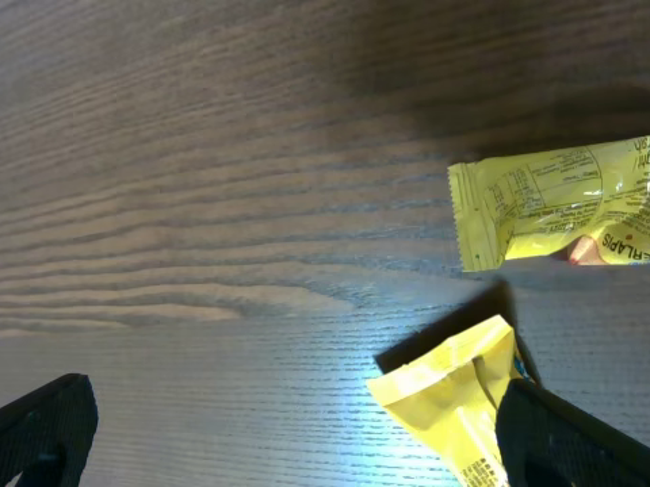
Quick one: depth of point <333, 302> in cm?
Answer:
Looks like 21.0 cm.
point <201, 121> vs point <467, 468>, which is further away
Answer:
Point <201, 121> lies farther out.
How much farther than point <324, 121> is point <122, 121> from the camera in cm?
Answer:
Roughly 3.2 cm farther from the camera.
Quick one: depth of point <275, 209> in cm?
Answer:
21.3 cm, roughly.
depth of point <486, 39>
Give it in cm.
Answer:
About 17.9 cm.
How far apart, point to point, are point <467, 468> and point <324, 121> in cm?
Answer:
About 15.6 cm, straight-line.
